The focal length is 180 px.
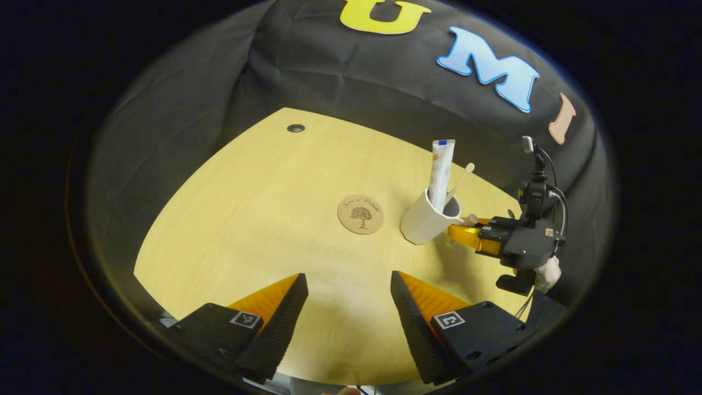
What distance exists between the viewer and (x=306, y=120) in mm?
539

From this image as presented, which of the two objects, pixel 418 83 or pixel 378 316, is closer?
pixel 378 316

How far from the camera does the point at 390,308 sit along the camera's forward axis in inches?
9.85

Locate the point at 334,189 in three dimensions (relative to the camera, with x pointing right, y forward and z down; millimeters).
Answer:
(-36, 376, -26)

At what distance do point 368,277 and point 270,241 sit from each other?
189mm

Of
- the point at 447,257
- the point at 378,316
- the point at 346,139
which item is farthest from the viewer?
the point at 346,139

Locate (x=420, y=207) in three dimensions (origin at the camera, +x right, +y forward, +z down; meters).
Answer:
(0.120, 0.284, 0.013)

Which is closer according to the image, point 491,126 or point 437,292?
point 437,292

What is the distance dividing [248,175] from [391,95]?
53.7cm

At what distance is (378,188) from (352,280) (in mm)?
233

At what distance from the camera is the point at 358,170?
1.376 feet

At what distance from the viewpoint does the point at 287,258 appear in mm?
269

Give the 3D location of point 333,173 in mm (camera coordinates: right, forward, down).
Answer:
(-42, 404, -72)

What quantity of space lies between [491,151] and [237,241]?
81.9 cm

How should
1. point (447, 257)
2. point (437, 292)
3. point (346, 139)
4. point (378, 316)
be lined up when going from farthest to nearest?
1. point (346, 139)
2. point (447, 257)
3. point (378, 316)
4. point (437, 292)

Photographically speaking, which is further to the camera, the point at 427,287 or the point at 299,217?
the point at 299,217

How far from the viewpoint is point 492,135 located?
1.431 feet

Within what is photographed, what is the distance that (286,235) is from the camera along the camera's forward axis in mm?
295

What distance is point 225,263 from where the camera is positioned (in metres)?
0.227

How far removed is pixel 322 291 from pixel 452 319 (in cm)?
24.0

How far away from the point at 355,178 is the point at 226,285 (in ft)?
1.206

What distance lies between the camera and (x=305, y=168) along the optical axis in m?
0.400

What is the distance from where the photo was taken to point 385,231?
0.341 m
